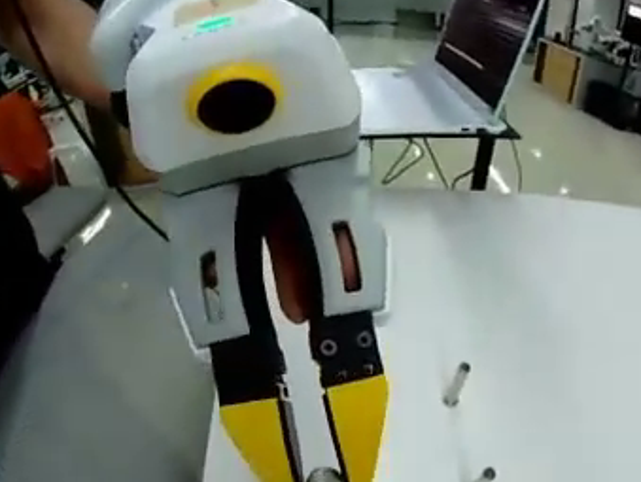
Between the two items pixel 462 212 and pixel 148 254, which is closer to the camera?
pixel 148 254

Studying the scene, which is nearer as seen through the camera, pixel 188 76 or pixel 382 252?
pixel 188 76

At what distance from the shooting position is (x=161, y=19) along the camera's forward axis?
0.103m

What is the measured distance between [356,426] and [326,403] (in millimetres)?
12

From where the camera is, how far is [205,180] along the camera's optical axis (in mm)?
139

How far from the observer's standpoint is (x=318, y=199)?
0.470ft

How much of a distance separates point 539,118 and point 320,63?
4.153 metres

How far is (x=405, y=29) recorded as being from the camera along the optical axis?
533.6cm

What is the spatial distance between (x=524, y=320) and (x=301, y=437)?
296 mm

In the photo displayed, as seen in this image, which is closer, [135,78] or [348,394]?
[135,78]

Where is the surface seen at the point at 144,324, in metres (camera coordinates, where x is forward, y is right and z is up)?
(0.345, -0.166, -0.073)

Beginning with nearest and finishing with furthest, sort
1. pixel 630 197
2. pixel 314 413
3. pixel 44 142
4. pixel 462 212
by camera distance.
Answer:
pixel 314 413 → pixel 462 212 → pixel 44 142 → pixel 630 197

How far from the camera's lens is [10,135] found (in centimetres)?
122.9

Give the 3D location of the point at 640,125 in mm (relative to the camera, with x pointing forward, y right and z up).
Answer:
(3488, 3682, 1596)

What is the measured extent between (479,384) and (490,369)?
0.026 meters

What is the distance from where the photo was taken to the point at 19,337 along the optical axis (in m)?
0.233

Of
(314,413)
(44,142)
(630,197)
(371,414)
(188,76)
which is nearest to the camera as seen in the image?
(188,76)

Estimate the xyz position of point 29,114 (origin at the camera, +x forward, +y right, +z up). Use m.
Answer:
(1.318, -1.213, 0.609)

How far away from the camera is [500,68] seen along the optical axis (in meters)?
0.514

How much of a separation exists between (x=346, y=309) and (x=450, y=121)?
1.659ft

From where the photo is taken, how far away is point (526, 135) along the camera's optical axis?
117.72 inches

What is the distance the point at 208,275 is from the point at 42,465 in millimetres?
229

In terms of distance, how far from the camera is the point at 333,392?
0.397ft
